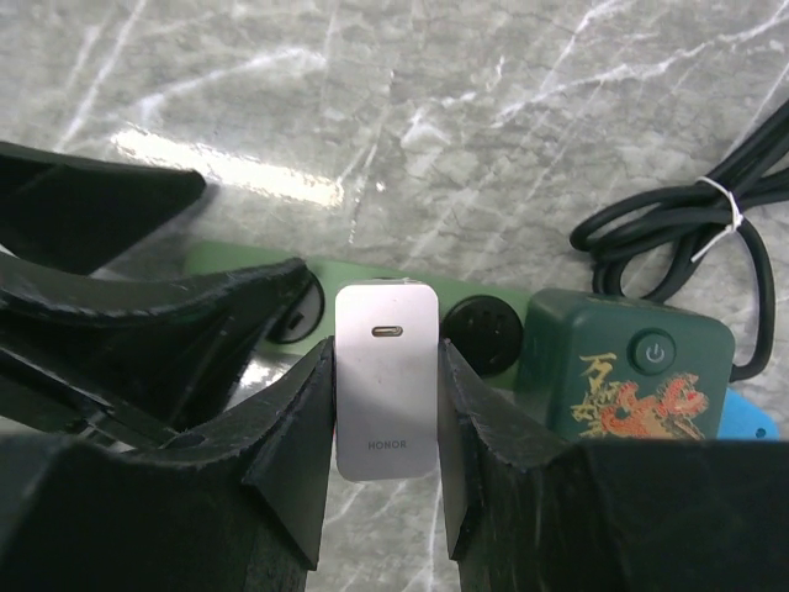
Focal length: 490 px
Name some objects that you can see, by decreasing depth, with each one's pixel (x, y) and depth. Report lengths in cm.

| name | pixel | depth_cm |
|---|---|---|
| blue plastic object | [741, 419] | 25.4 |
| coiled black cable | [688, 217] | 22.9 |
| black plug | [485, 329] | 20.8 |

